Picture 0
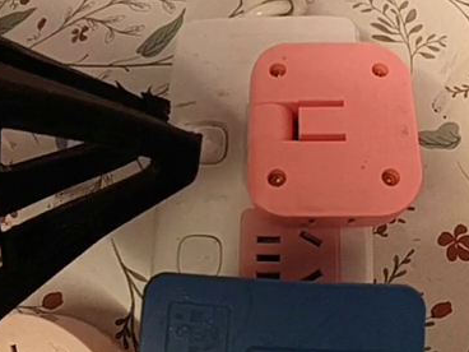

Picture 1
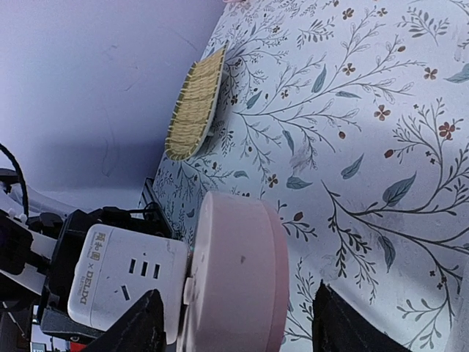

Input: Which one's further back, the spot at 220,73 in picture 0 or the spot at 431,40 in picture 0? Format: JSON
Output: {"answer": "spot at 431,40 in picture 0"}
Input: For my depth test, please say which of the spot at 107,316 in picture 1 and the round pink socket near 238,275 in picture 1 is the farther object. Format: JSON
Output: {"answer": "spot at 107,316 in picture 1"}
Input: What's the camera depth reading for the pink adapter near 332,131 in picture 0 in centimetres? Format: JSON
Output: {"answer_cm": 13.8}
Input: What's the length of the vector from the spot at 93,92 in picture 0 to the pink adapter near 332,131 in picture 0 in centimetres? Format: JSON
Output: {"answer_cm": 7.7}
